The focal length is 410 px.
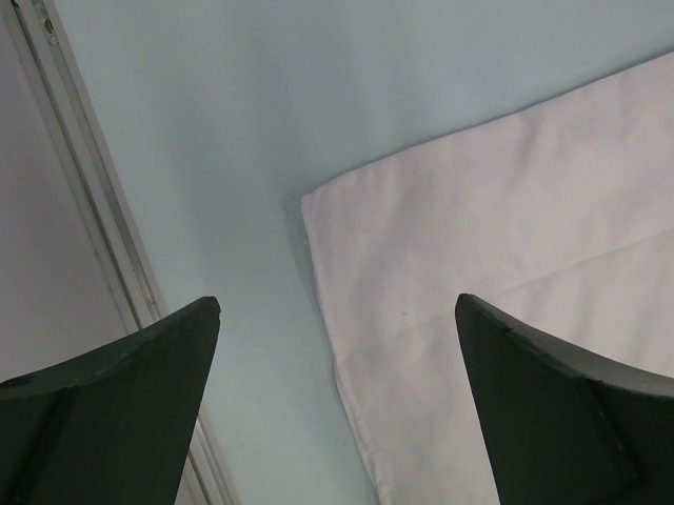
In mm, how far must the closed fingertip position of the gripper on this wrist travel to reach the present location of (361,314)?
108

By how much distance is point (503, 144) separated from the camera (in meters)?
0.224

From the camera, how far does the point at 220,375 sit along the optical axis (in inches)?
10.99

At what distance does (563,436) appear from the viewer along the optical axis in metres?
0.078

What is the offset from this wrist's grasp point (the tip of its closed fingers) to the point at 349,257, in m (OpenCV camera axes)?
(0.007, -0.017, 0.100)

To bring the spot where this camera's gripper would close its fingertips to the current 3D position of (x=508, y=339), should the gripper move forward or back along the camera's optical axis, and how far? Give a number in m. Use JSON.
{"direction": "back", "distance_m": 0.046}

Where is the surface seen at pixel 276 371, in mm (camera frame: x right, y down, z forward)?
(-43, 77, 272)

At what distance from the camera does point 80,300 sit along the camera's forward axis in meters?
0.283

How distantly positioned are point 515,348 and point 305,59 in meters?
0.197

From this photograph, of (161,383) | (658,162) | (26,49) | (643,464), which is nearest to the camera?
(643,464)

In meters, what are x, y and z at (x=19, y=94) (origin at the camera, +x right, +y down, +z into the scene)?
(-0.217, -0.109, 0.275)

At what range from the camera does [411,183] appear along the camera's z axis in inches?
9.27

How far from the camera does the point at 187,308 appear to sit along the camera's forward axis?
0.126 m

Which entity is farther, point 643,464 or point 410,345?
point 410,345

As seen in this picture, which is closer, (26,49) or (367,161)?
(367,161)

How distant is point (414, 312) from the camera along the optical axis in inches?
9.84

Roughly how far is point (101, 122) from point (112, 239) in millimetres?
77

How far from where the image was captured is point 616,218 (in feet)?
0.732

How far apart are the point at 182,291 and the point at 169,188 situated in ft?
0.221

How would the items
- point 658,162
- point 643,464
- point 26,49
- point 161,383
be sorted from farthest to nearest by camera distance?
1. point 26,49
2. point 658,162
3. point 161,383
4. point 643,464

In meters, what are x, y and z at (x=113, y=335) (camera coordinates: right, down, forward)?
(-0.165, 0.058, 0.297)

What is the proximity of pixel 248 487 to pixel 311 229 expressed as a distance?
0.641ft

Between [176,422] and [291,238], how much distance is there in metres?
0.153

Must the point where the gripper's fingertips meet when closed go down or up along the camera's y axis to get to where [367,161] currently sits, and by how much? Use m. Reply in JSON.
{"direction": "up", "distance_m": 0.072}

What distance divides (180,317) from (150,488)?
4.3 cm

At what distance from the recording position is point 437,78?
22.3cm

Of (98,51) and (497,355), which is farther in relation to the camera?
(98,51)
